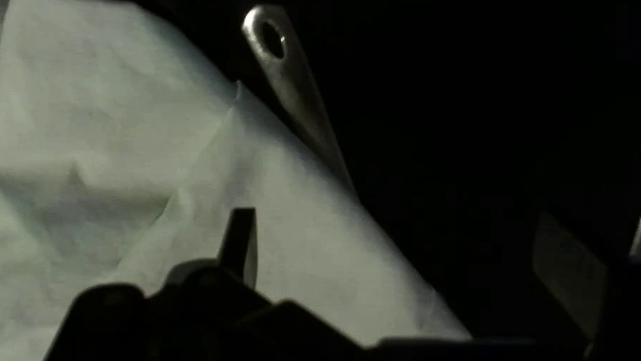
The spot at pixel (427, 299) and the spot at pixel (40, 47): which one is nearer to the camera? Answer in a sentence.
In this photo, of the spot at pixel (427, 299) and the spot at pixel (40, 47), the one closer to the camera is the spot at pixel (40, 47).
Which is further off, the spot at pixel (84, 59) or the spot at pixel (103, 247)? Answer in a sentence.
Between the spot at pixel (84, 59) and the spot at pixel (103, 247), the object deeper in the scene is the spot at pixel (103, 247).
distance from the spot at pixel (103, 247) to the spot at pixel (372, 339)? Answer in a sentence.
A straight line from the spot at pixel (103, 247) to the spot at pixel (372, 339) would be 0.145 metres long.
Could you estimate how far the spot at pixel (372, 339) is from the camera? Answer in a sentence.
By my estimate, the spot at pixel (372, 339) is 0.282 metres from the camera.
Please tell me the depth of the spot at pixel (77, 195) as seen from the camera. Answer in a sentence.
The z-distance from the camera to the spot at pixel (77, 195) is 0.232 metres.
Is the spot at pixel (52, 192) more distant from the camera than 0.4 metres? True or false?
false
